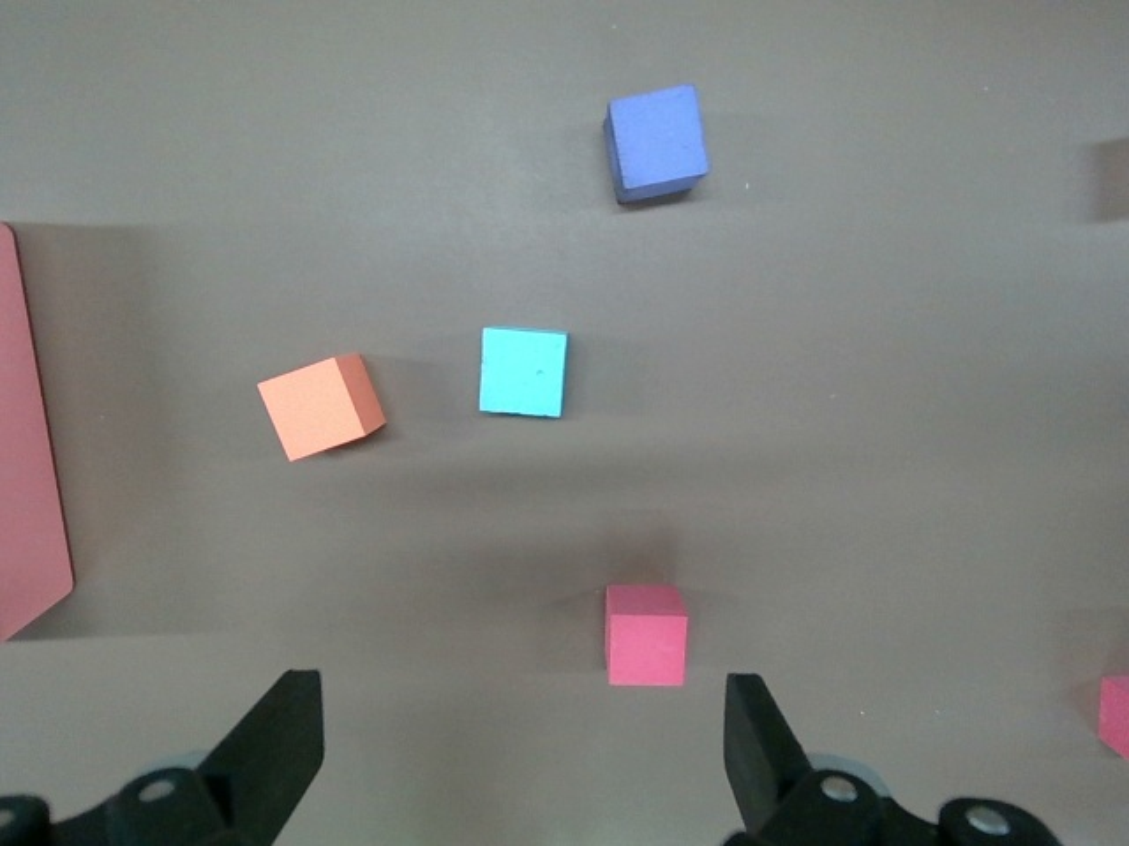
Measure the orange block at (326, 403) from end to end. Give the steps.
True size: about 7.6 cm
Edges: (274, 422), (372, 388)
Size in the image = sqrt((372 - 274)^2 + (422 - 388)^2) = 104 px
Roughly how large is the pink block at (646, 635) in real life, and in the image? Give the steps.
True size: about 7.7 cm
Edges: (646, 586), (646, 684)
Size in the image = 684 - 586 = 98 px
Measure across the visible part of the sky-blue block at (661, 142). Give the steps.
True size: about 6.3 cm
Edges: (609, 153), (703, 134)
Size in the image = sqrt((703 - 609)^2 + (153 - 134)^2) = 96 px
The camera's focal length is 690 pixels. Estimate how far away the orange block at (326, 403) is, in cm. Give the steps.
Depth = focal length * true size / size in the image = 690 * 7.6 / 104 = 50.4 cm
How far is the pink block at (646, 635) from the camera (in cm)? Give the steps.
Depth = focal length * true size / size in the image = 690 * 7.7 / 98 = 54.2 cm
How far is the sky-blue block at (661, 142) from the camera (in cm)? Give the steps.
Depth = focal length * true size / size in the image = 690 * 6.3 / 96 = 45.3 cm
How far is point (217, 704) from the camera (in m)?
0.591
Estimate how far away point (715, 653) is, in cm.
58.8
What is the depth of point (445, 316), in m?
0.534
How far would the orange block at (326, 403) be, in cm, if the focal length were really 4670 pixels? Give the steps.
Depth = focal length * true size / size in the image = 4670 * 7.6 / 104 = 341.3 cm
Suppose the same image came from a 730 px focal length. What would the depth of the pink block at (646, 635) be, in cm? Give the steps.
Depth = focal length * true size / size in the image = 730 * 7.7 / 98 = 57.4 cm
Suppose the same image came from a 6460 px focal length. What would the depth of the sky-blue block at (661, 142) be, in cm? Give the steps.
Depth = focal length * true size / size in the image = 6460 * 6.3 / 96 = 423.9 cm
